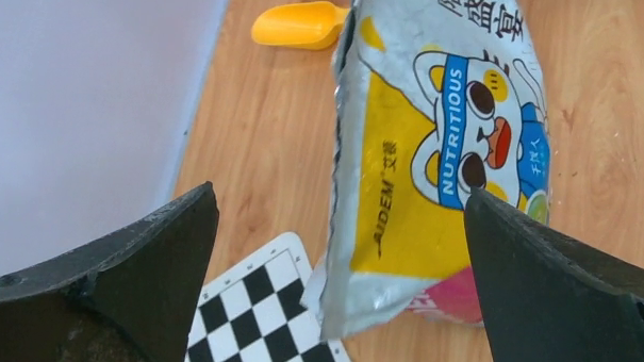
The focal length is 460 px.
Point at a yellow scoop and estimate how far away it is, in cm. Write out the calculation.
Location: (297, 25)
Opposite edges: (300, 3), (300, 48)
Apparent size = 48 - 3 = 45 px
Actual size ~ 6.0 cm
Depth = focal length * actual size / apparent size = 460 * 6.0 / 45 = 61.3 cm
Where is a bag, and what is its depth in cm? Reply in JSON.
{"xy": [441, 101], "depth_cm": 27.8}
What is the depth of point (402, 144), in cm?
25.2
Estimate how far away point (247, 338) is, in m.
0.540
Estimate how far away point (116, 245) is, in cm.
9.4
